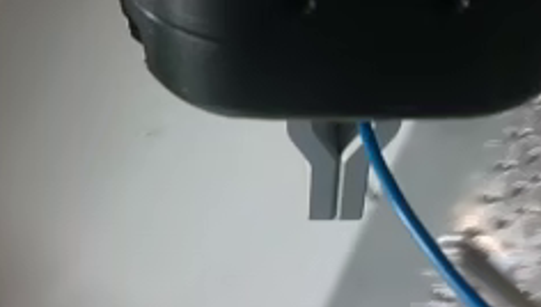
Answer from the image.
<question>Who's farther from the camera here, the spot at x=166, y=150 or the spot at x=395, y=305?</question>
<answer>The spot at x=166, y=150</answer>
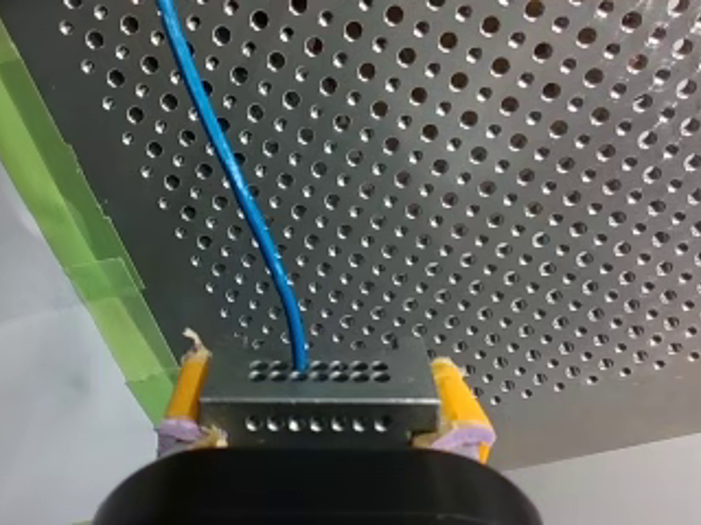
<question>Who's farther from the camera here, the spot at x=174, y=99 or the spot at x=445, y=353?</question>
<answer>The spot at x=445, y=353</answer>
